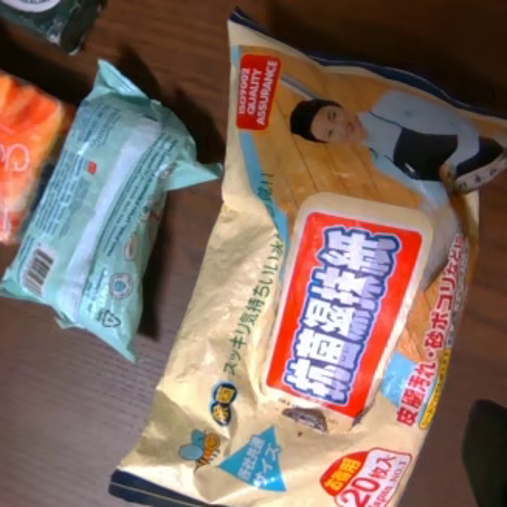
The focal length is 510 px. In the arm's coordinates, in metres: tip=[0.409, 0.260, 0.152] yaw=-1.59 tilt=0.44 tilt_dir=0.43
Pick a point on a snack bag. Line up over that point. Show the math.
Snack bag: pixel (296, 397)
Where the gripper would land: (251, 345)
Offset right in the image ≈ 0.019 m
Offset up in the image ≈ -0.022 m
Image right, in the arm's axes = (cos(yaw), sin(yaw)) = (cos(-1.59), sin(-1.59)) = (-0.019, -1.000)
Image up, in the arm's axes = (-sin(yaw), cos(yaw)) = (1.000, -0.019)
Move = offset right × image right + offset up × image up = 0.019 × (-0.019, -1.000) + (-0.022) × (1.000, -0.019) = (-0.022, -0.019) m
Target = tip + move = (0.409, 0.260) + (-0.022, -0.019) = (0.387, 0.241) m
Distance to move = √((-0.022)² + (-0.019)²) = 0.029 m
Lined up already (within 0.02 m)? 0.029 ≥ 0.02, so no
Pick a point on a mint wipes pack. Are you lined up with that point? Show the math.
Mint wipes pack: pixel (127, 155)
Where the gripper would land: (251, 345)
Offset right in the image ≈ -0.054 m
Offset up in the image ≈ 0.082 m
Image right, in the arm's axes = (cos(yaw), sin(yaw)) = (cos(-1.59), sin(-1.59)) = (-0.019, -1.000)
Image up, in the arm's axes = (-sin(yaw), cos(yaw)) = (1.000, -0.019)
Move = offset right × image right + offset up × image up = -0.054 × (-0.019, -1.000) + 0.082 × (1.000, -0.019) = (0.083, 0.052) m
Target = tip + move = (0.409, 0.260) + (0.083, 0.052) = (0.492, 0.312) m
Distance to move = √(0.083² + 0.052²) = 0.098 m
Lined up (within 0.02 m)? 0.098 ≥ 0.02, so no
